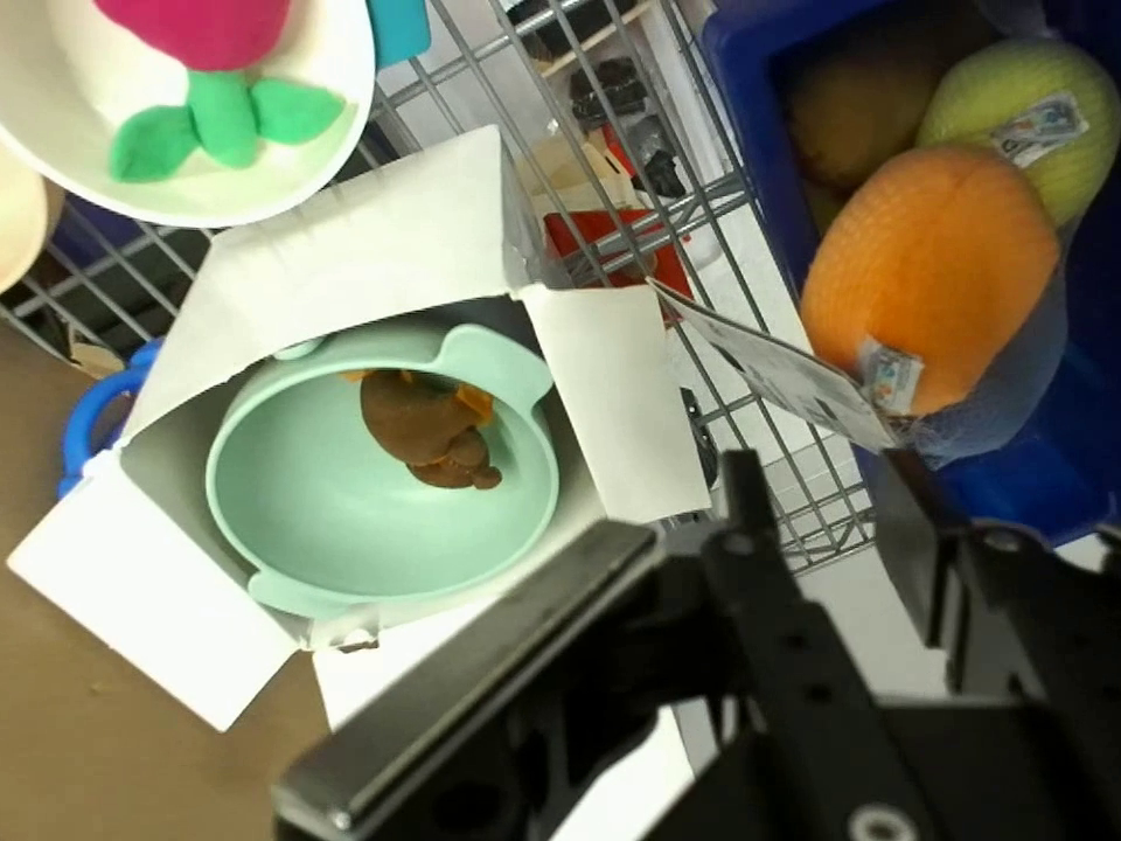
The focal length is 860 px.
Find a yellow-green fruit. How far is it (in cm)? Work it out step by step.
Pixel: (1044, 88)
Opposite edges: (951, 69), (1113, 165)
Span in the image = sqrt((1113 - 951)**2 + (165 - 69)**2) = 188 px
True span ~ 5.7 cm
Distance = focal length * true span / span in the image = 860 * 5.7 / 188 = 26.1 cm
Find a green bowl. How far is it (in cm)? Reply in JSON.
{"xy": [342, 537], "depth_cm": 33.9}
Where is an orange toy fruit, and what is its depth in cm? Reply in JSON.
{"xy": [928, 279], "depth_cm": 22.1}
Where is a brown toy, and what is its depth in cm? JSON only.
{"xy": [418, 425], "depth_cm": 29.8}
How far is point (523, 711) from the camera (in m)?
0.095
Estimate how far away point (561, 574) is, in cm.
11.7
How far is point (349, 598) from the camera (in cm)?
33.4
